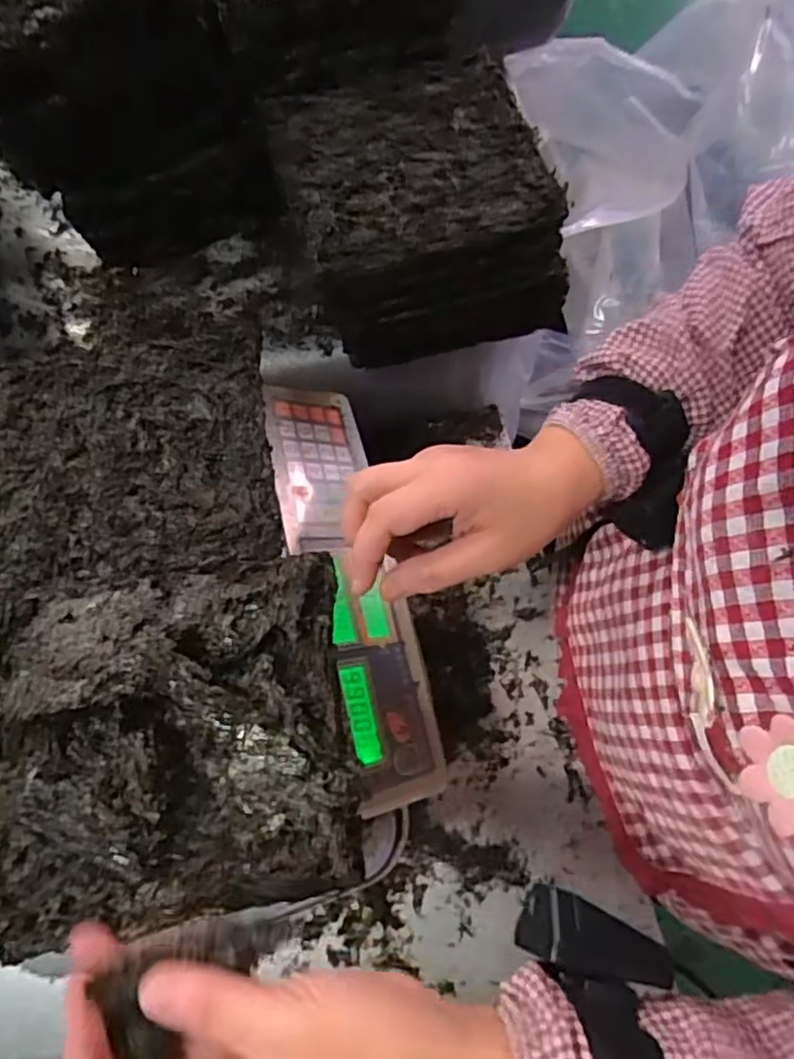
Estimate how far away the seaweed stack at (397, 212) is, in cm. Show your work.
Opposite edges: (386, 71), (454, 351)
Physical size ≈ 24.9 cm
Size in pixels = √((454 - 386)² + (351 - 71)²) = 288 px
Focal length ≈ 680 px
Distance from the camera = focal length × physical size / size in pixels = 680 × 24.9 / 288 = 58.8 cm
